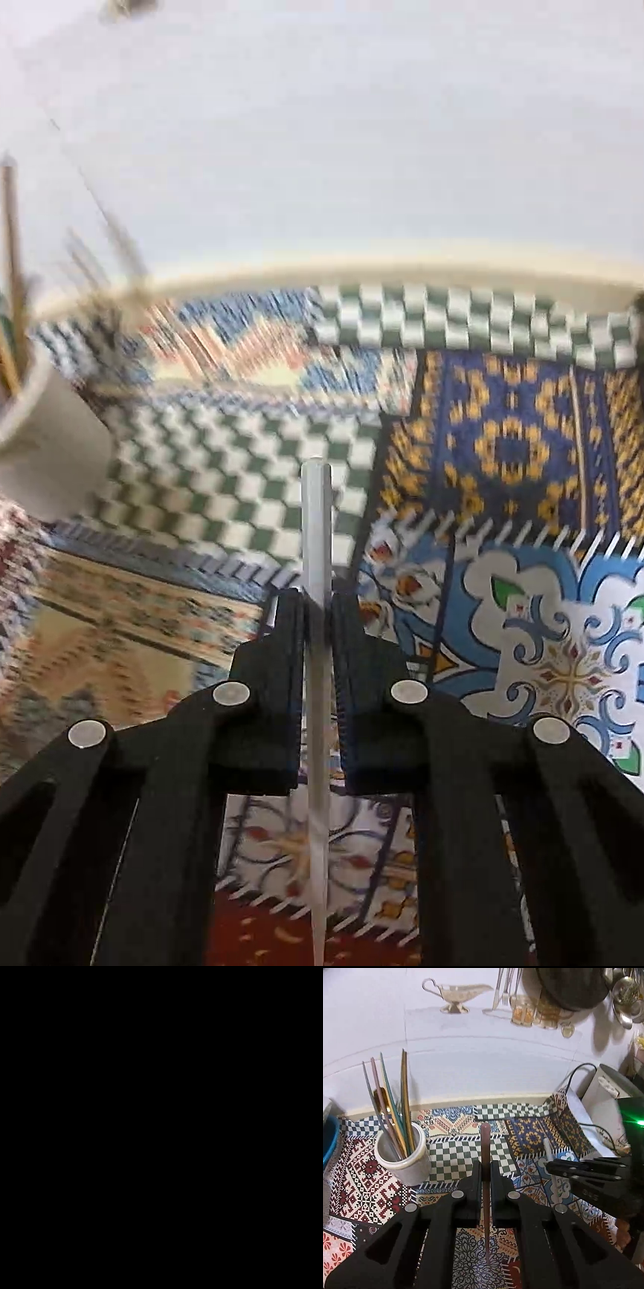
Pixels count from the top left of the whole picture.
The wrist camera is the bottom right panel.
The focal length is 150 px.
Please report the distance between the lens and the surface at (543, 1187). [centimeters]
Around 28.1cm.
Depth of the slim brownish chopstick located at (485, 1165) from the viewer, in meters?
Around 0.113m.
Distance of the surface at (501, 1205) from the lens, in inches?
Around 2.9in.
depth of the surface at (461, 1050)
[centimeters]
Around 29.3cm.
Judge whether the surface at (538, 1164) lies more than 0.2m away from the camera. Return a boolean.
True
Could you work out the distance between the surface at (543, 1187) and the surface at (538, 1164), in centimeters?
Around 5.6cm.
